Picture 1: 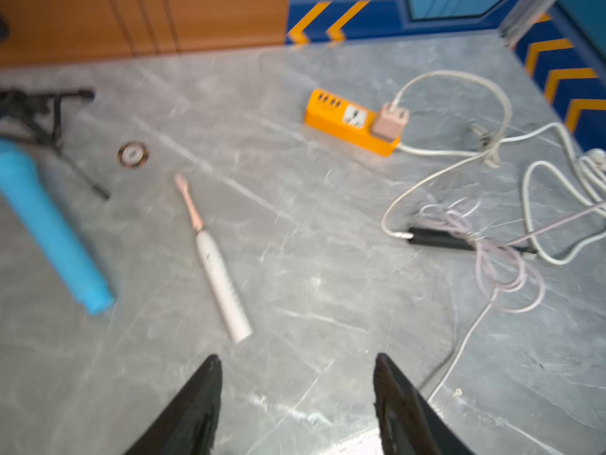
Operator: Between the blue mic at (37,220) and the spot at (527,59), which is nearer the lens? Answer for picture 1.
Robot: the blue mic at (37,220)
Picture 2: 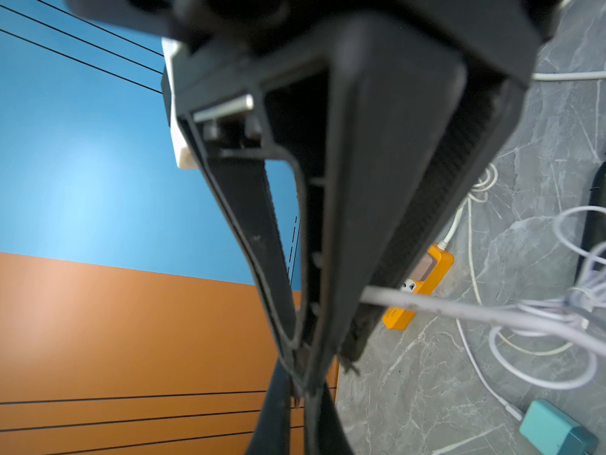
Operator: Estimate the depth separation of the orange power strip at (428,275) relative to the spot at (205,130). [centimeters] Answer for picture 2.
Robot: 34.2 cm
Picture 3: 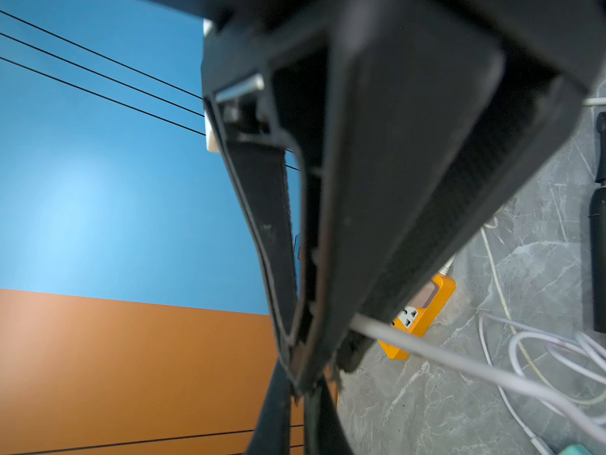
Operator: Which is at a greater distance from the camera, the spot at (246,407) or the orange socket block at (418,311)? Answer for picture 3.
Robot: the spot at (246,407)
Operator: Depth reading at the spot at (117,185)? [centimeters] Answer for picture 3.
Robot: 44.7 cm
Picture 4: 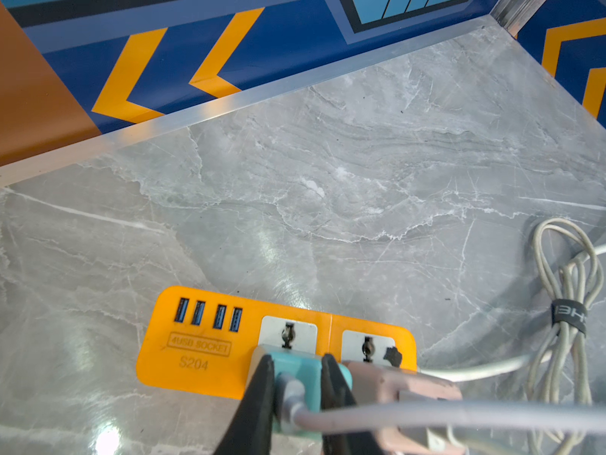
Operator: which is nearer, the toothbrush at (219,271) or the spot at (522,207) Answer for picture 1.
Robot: the toothbrush at (219,271)
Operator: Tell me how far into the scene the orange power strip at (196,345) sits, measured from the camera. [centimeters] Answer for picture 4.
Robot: 14.1 cm
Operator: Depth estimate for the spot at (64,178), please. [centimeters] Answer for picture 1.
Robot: 33.7 cm
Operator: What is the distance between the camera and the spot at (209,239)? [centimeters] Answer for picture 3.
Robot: 50.9 cm
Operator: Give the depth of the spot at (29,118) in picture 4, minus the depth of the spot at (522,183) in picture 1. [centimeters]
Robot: -27.5 cm
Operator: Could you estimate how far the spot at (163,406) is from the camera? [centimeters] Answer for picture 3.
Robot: 43.6 cm
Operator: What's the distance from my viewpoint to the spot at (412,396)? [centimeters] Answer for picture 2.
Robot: 42.4 cm
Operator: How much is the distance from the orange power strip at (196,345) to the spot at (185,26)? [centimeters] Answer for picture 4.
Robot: 21.8 cm
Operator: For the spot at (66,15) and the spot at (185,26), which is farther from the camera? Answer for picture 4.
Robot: the spot at (185,26)
